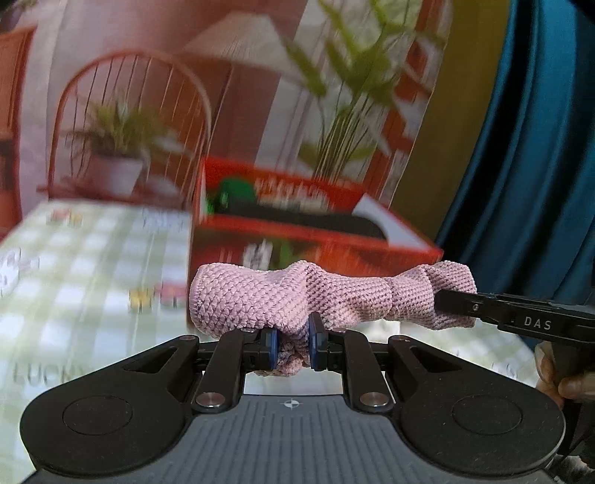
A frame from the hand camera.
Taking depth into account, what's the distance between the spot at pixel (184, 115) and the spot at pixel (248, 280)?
513 millimeters
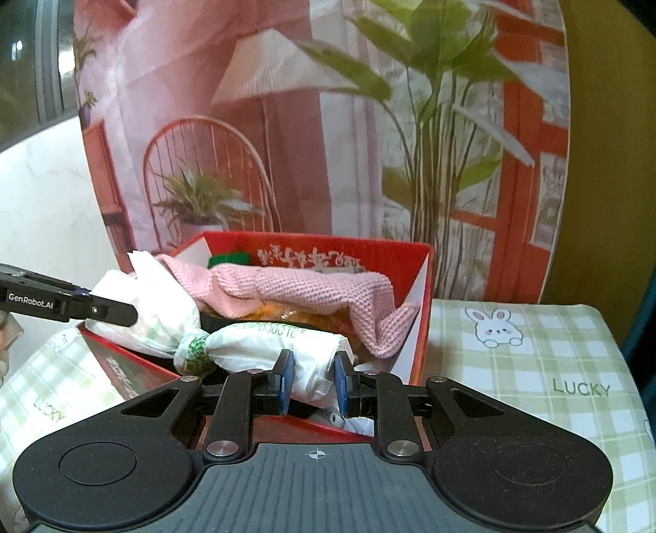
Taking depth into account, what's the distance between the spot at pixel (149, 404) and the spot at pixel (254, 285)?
216 millimeters
